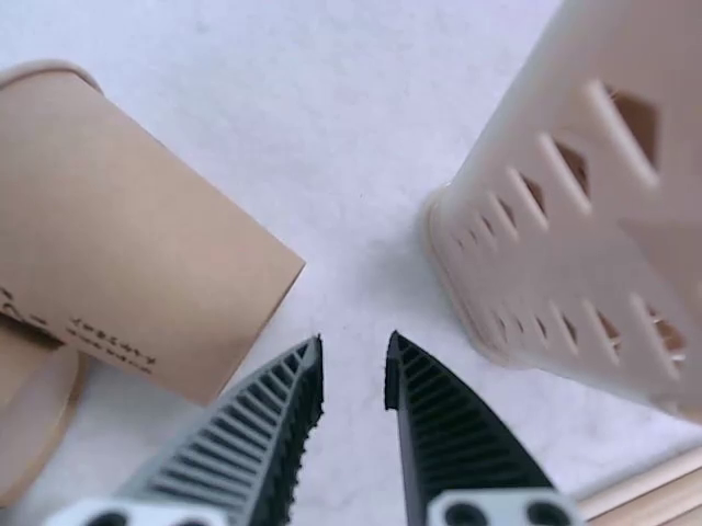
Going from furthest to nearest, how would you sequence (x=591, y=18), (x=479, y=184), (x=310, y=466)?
1. (x=310, y=466)
2. (x=479, y=184)
3. (x=591, y=18)

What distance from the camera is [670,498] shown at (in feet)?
0.546

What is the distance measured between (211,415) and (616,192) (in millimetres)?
80

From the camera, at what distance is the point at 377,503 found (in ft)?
0.561

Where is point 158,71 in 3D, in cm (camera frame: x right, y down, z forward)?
(-6.5, -6.6, 17.9)

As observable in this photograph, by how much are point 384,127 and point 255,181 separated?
5.0cm

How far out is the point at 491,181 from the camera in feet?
0.351

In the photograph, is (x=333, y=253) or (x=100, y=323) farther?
(x=333, y=253)

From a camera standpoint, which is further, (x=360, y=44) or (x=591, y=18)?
(x=360, y=44)

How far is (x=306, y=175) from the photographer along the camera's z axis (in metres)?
0.178

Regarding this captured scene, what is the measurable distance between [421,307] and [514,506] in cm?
10.0

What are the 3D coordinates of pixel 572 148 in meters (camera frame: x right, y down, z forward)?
(0.035, -0.017, 0.076)

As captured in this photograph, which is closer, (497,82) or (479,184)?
(479,184)

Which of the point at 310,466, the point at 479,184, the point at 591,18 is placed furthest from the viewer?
the point at 310,466

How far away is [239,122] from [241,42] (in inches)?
1.14

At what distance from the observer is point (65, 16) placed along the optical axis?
17.9 cm

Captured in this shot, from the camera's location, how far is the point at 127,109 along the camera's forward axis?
178mm

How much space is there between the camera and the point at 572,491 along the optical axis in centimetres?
17.3

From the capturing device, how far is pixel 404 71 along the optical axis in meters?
0.179

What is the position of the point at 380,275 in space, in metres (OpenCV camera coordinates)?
(0.014, 0.007, 0.176)

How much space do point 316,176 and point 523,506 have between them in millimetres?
126

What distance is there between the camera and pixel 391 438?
0.566ft

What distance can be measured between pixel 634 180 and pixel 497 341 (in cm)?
10.3
